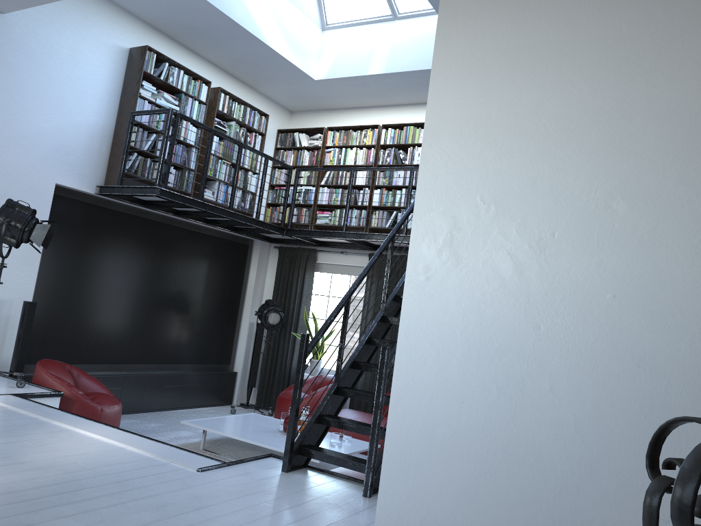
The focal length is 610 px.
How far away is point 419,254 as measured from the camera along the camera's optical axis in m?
2.97

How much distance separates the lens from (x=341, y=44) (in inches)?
314

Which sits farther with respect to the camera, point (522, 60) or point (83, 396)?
point (83, 396)

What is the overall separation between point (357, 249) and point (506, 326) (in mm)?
5848

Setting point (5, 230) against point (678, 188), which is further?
point (5, 230)

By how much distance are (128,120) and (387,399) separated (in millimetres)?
4479

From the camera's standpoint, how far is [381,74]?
24.9ft

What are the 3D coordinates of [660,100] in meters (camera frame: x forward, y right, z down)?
(2.55, 1.30, -0.58)

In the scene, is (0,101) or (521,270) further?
(0,101)

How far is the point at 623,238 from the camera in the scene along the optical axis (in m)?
2.53

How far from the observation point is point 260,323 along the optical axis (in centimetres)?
829

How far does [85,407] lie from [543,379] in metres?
4.33

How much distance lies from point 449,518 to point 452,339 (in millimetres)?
782

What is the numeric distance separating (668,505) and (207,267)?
6.82 meters

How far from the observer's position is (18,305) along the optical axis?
5.92 meters

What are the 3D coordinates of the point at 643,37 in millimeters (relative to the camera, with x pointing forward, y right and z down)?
(2631, 1269, -873)

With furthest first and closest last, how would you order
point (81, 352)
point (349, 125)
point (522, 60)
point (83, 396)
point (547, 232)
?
point (349, 125) → point (81, 352) → point (83, 396) → point (522, 60) → point (547, 232)

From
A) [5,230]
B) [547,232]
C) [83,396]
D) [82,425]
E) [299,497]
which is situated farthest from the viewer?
[83,396]

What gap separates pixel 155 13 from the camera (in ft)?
22.2

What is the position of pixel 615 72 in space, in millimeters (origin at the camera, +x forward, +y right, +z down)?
(2661, 1164, -727)

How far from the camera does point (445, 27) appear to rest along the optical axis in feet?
10.3

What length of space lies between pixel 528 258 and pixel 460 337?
1.56 feet

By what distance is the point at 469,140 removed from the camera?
2.95 m
